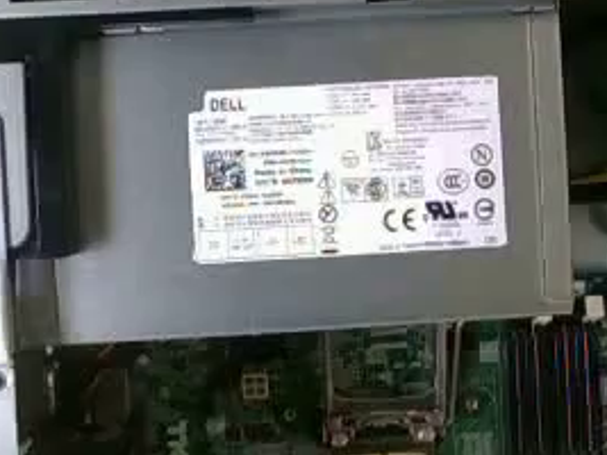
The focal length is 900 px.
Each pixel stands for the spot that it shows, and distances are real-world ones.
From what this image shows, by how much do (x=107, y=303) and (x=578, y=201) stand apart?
23.2 centimetres

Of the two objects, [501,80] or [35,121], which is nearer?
[35,121]

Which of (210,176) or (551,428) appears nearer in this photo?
(210,176)

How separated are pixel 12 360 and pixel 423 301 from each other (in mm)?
101

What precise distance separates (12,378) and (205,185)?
0.065 m

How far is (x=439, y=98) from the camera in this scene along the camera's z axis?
0.226m

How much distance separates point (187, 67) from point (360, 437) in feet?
0.670

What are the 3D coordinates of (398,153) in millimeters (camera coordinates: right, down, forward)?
(23, -18, 226)

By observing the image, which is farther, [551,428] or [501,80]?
[551,428]

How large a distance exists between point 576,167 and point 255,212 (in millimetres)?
208

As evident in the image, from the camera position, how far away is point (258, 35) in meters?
0.221

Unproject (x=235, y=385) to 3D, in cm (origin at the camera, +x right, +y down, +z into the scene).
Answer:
(-2.8, 6.4, 36.7)

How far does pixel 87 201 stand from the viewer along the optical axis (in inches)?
8.59

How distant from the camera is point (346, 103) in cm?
22.4

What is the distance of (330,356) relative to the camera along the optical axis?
0.359m

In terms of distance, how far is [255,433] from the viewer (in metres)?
0.370

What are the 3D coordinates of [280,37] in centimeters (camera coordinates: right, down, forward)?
(-0.6, -4.7, 22.1)

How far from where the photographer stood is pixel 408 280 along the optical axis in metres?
0.228

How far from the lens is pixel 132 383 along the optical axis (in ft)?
1.164

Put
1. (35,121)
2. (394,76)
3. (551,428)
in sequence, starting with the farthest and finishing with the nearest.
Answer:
1. (551,428)
2. (394,76)
3. (35,121)

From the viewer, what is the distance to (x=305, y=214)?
8.82 inches

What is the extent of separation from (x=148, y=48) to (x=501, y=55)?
0.287 ft

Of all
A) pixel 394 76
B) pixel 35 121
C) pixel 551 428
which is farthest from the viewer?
pixel 551 428
